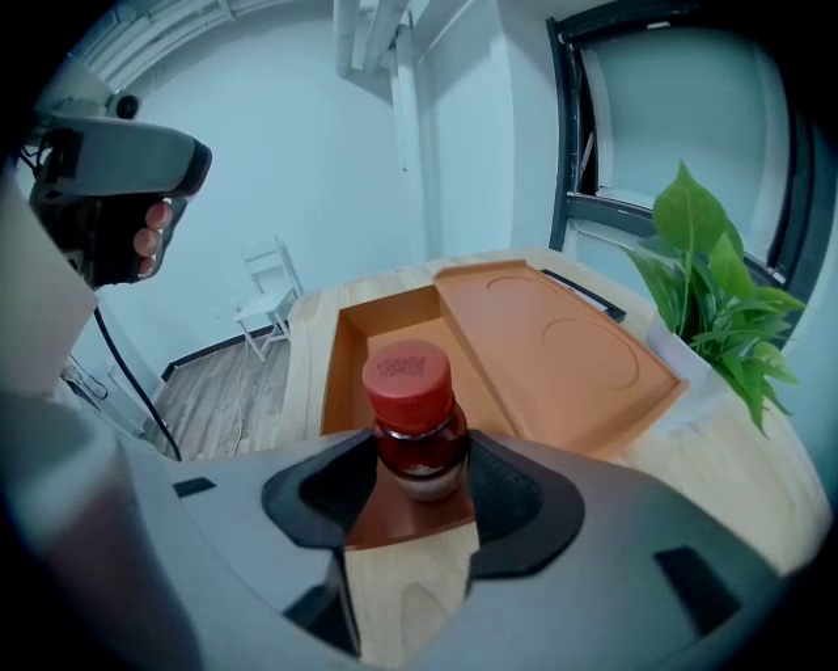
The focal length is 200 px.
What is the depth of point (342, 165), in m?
1.15
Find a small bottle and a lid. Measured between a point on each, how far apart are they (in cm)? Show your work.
Small bottle: pixel (420, 430), depth ≈ 8.2 cm
Lid: pixel (406, 378), depth ≈ 7.5 cm
Offset in the image plane ≈ 2.6 cm
Depth offset = 8.2 − 7.5 = 0.7 cm
Total distance = √(offset in the image plane² + depth offset²) = √(2.6² + 0.7²) = 2.7 cm
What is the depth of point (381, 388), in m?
0.07
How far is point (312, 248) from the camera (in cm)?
142.4
